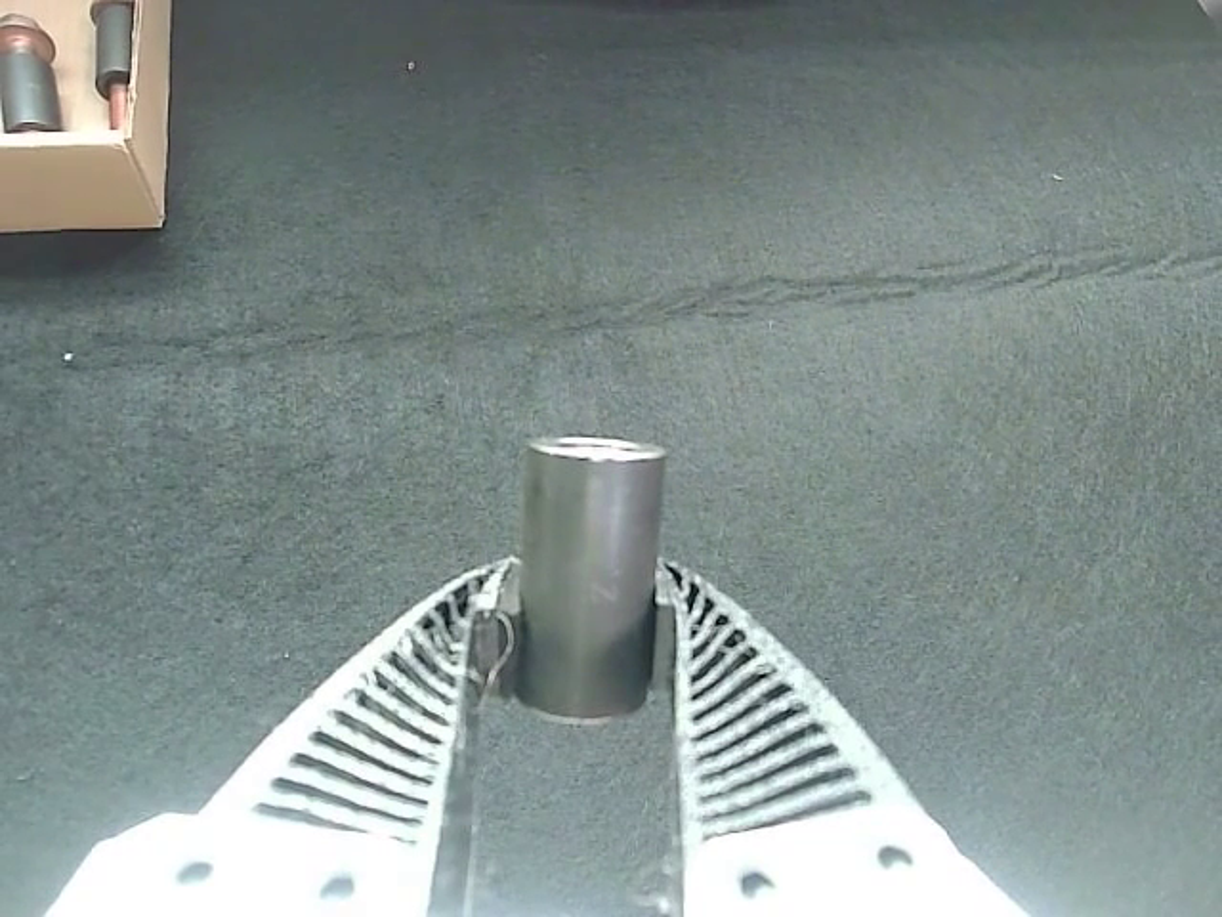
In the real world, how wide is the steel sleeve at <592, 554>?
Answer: 1.8 cm.
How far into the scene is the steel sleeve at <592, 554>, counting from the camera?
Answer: 11.5 cm.
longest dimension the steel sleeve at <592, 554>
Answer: 3.8 cm.
